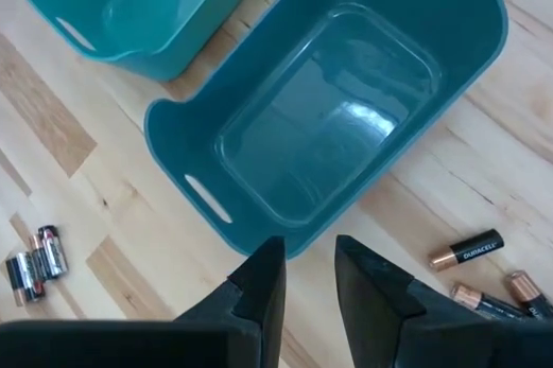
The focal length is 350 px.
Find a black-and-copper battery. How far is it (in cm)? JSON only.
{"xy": [484, 243], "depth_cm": 23.2}
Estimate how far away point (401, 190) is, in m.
0.26
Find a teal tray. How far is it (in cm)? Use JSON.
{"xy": [345, 73], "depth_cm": 27.4}
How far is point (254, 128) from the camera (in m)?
0.29
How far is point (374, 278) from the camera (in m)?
0.08
